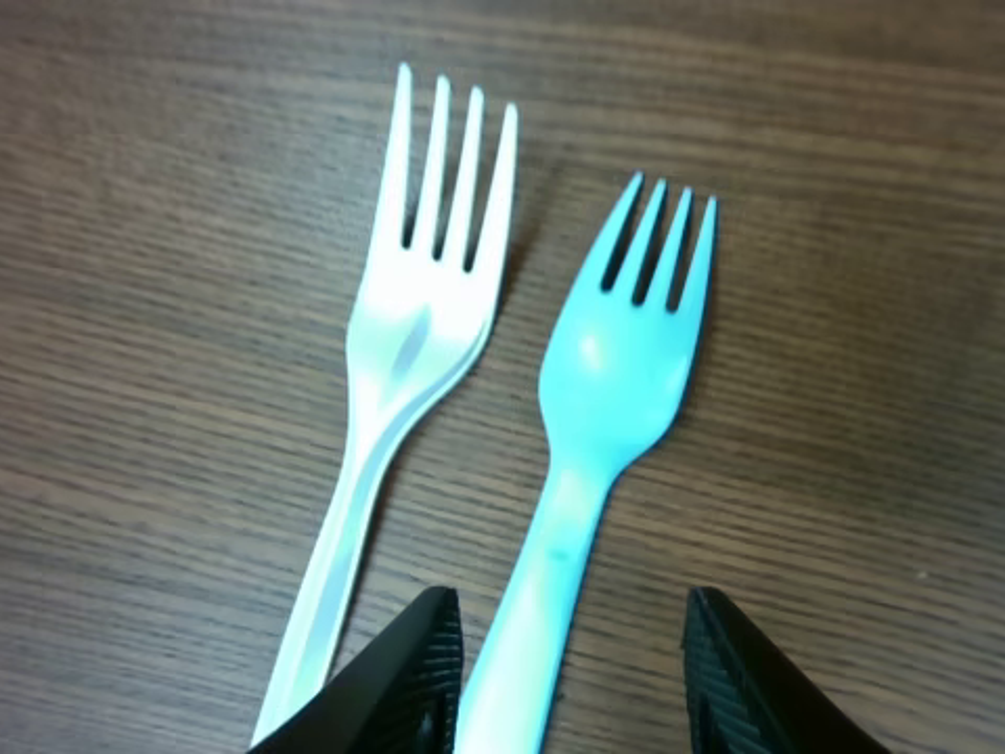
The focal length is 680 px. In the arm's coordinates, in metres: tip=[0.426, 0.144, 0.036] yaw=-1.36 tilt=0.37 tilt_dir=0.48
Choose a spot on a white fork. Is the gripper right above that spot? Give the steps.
White fork: pixel (421, 317)
Spot straight below the gripper: (595, 527)
Gap right in the picture ≈ -0.034 m
Gap up in the picture ≈ 0.041 m
Picture right, in the arm's axes = (cos(yaw), sin(yaw)) = (cos(-1.36), sin(-1.36)) = (0.209, -0.978)
Picture up, in the arm's axes = (-sin(yaw), cos(yaw)) = (0.978, 0.209)
Move = gap right × picture right + gap up × picture up = -0.034 × (0.209, -0.978) + 0.041 × (0.978, 0.209) = (0.033, 0.042) m
New position = tip + move = (0.426, 0.144) + (0.033, 0.042) = (0.459, 0.186) m
Distance to move = √(0.033² + 0.042²) = 0.053 m
Lined up (within 0.02 m)? 0.053 ≥ 0.02, so no
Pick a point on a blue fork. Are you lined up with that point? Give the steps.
Blue fork: pixel (622, 342)
Spot straight below the gripper: (595, 527)
Gap right in the picture ≈ 0.005 m
Gap up in the picture ≈ 0.038 m
Picture right, in the arm's axes = (cos(yaw), sin(yaw)) = (cos(-1.36), sin(-1.36)) = (0.209, -0.978)
Picture up, in the arm's axes = (-sin(yaw), cos(yaw)) = (0.978, 0.209)
Move = gap right × picture right + gap up × picture up = 0.005 × (0.209, -0.978) + 0.038 × (0.978, 0.209) = (0.038, 0.003) m
New position = tip + move = (0.426, 0.144) + (0.038, 0.003) = (0.464, 0.147) m
Distance to move = √(0.038² + 0.003²) = 0.038 m
Lined up (within 0.02 m)? 0.038 ≥ 0.02, so no
